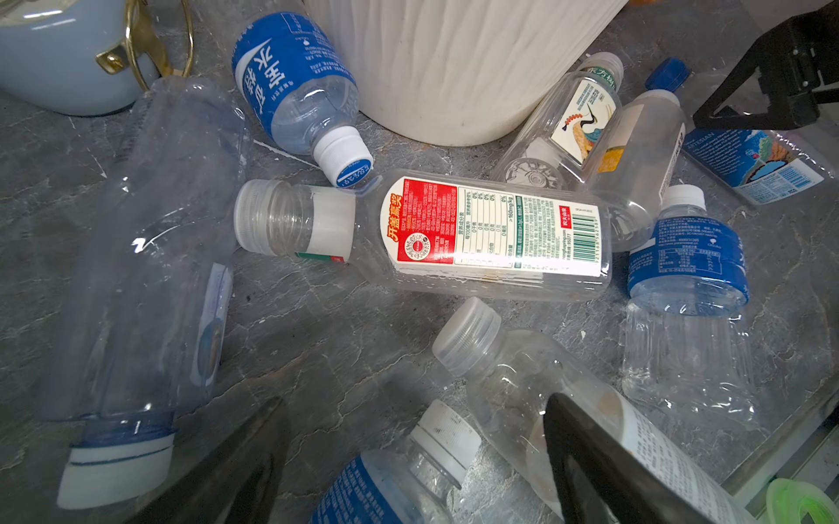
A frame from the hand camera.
Would it be false to say the blue-labelled bottle seen at [295, 82] is to the left of the ribbed white cap seen at [447, 437] from the camera's view?
Answer: No
Tapping the ribbed white cap seen at [447, 437] on its right side as the camera sees it: will that move the ribbed white cap seen at [447, 437] away from the blue-labelled bottle seen at [295, 82]?
Answer: No
Would a line sliding down from the top of the photo reach the ribbed white cap seen at [447, 437] before the blue-labelled bottle seen at [295, 82]?
Answer: No
After applying np.flipud to the image, which would appear lower, the blue-labelled bottle seen at [295, 82] or the ribbed white cap seen at [447, 437]?
Answer: The blue-labelled bottle
